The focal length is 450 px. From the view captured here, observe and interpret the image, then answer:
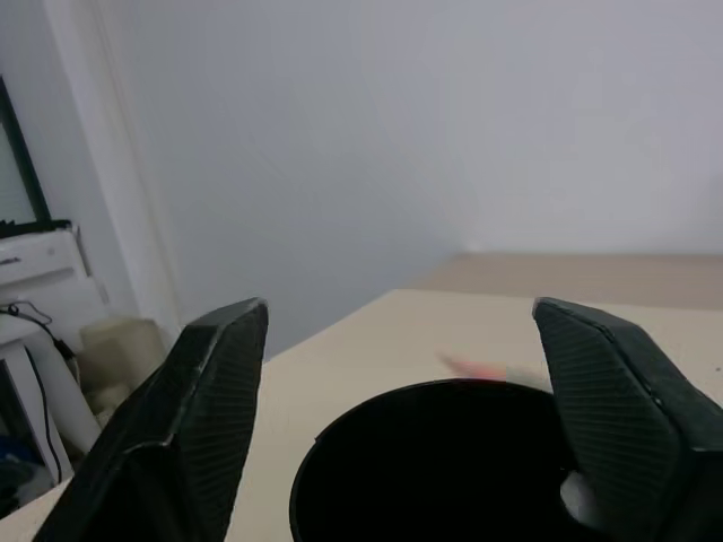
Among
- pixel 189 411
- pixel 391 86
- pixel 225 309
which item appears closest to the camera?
pixel 189 411

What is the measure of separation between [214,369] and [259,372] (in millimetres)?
24

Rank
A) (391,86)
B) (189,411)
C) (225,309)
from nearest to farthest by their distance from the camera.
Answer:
(189,411) → (225,309) → (391,86)

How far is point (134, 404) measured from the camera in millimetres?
61

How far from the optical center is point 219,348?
72 mm

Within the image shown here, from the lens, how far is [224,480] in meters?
0.068

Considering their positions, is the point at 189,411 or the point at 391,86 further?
the point at 391,86

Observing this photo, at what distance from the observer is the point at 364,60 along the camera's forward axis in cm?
76.6

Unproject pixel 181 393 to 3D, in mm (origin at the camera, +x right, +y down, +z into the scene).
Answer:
(-25, 17, 61)

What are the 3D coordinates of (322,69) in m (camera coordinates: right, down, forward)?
(-0.071, -0.369, 0.803)

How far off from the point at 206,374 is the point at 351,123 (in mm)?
795

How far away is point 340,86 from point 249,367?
0.797m

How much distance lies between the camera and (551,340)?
0.307 ft

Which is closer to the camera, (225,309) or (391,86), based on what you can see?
(225,309)

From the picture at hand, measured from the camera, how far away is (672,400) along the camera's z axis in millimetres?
61

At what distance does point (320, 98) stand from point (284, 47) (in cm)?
12.0

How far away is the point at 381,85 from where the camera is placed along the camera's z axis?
30.09 inches

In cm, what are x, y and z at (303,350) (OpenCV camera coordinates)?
(-6.5, 8.7, 49.6)

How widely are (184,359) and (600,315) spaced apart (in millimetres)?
73

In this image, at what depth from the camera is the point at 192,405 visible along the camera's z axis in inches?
2.38

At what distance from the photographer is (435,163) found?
0.777m

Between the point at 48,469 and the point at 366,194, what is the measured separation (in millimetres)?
914
